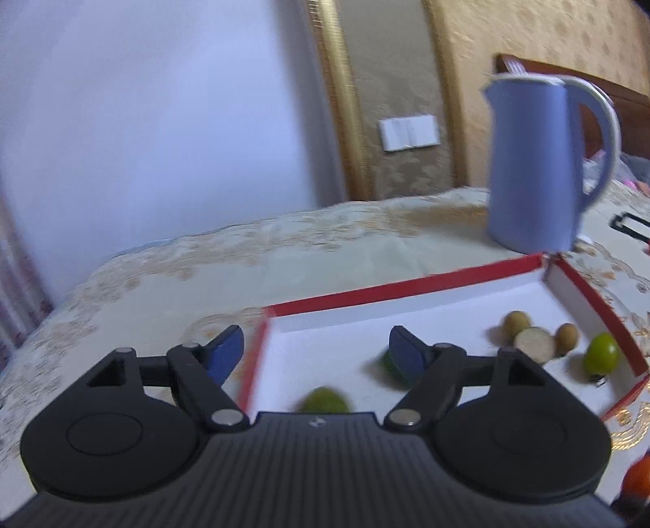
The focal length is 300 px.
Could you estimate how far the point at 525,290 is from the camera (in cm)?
26.7

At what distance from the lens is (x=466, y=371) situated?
0.081 metres

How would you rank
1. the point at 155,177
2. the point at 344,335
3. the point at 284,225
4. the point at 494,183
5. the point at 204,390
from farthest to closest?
the point at 155,177 → the point at 284,225 → the point at 494,183 → the point at 344,335 → the point at 204,390

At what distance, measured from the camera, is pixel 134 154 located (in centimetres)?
75.5

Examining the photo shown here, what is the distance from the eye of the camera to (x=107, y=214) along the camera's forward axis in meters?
0.803

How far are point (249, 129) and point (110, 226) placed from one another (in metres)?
0.549

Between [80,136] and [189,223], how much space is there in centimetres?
49.0

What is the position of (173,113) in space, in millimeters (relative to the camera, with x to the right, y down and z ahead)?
(-417, -414, 735)

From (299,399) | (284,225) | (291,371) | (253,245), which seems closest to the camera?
(299,399)

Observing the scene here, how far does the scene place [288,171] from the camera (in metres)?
0.874

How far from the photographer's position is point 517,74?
0.834 ft

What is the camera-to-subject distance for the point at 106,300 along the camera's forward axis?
0.444m

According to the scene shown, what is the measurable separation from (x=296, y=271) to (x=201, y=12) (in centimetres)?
81.8

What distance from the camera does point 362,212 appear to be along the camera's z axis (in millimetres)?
558

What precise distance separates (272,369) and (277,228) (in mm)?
341

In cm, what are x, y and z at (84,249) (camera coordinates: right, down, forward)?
(-81.4, -2.4, 82.7)

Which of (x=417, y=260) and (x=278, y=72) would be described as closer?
(x=417, y=260)

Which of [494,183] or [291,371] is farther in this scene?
[494,183]

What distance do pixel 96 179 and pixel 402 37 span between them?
3.347 feet

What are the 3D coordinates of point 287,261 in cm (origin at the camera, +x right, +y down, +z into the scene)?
(-4.3, 0.8, 44.3)

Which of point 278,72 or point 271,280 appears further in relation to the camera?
point 278,72

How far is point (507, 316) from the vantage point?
0.224 metres

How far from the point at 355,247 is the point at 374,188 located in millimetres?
458
